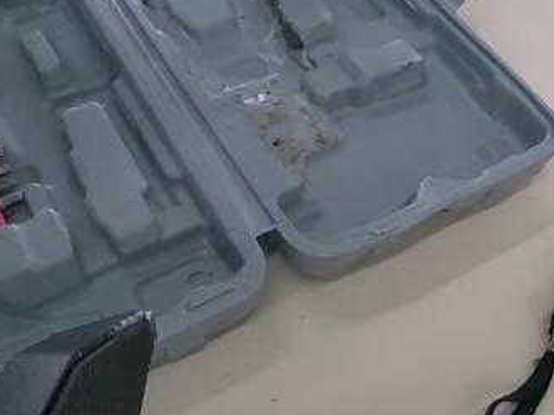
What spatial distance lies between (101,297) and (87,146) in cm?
5.6

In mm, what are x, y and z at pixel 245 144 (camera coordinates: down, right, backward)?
(-22, -11, -240)

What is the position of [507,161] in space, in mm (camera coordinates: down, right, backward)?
(-16, 82, -234)

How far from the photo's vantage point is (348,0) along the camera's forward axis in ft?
1.004

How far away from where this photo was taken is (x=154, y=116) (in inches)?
9.68

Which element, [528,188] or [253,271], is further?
[528,188]

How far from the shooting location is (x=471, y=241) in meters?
0.240

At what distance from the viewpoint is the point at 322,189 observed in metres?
0.245

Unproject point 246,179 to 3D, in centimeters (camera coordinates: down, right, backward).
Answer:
(-0.9, -1.0, -22.9)

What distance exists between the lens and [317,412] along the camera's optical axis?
20.2 centimetres

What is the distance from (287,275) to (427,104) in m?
0.096

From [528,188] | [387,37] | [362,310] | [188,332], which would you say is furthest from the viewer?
[387,37]

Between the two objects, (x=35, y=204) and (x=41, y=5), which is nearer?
(x=35, y=204)

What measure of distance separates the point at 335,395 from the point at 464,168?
102mm

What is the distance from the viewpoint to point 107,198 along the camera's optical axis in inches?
8.97

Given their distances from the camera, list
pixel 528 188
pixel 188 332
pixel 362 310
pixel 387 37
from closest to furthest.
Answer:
pixel 188 332
pixel 362 310
pixel 528 188
pixel 387 37

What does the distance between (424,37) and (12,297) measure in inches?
7.63

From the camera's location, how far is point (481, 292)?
22.7 centimetres

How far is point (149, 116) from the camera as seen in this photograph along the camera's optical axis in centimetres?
24.8

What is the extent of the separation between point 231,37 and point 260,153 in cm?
7.9

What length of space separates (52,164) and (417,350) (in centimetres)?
14.7

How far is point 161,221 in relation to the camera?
227 mm

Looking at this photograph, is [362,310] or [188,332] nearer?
[188,332]
